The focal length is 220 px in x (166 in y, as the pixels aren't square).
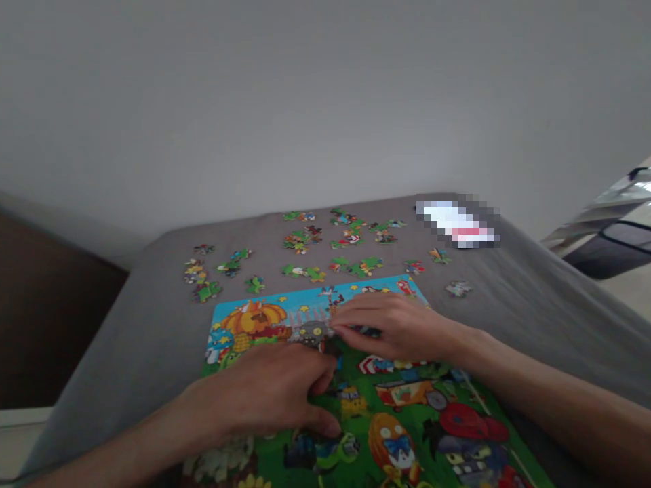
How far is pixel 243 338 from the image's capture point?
10.83 inches

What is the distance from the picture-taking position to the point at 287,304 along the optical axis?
0.311 metres

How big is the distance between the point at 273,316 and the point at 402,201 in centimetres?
39.9

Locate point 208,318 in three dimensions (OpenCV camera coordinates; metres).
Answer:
(-0.163, 0.139, 0.300)

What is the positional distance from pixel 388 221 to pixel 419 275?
0.163 m

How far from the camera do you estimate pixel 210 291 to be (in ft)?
1.101

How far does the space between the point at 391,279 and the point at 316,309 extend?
0.128 m

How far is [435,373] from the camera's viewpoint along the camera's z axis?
0.764 ft

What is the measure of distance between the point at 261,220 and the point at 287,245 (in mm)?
116

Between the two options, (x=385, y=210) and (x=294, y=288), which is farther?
(x=385, y=210)

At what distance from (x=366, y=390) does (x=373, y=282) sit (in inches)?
6.61

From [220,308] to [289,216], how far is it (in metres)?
0.265

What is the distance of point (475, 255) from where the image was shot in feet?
1.174

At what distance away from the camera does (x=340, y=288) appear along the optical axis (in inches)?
12.87

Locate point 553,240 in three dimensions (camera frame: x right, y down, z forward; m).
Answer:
(1.174, -0.021, 1.134)

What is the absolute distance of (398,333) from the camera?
0.630 ft

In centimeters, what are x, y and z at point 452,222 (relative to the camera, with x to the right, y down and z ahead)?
(24.9, -5.7, 42.7)

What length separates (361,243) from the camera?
15.54 inches

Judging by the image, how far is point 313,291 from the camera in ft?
1.069
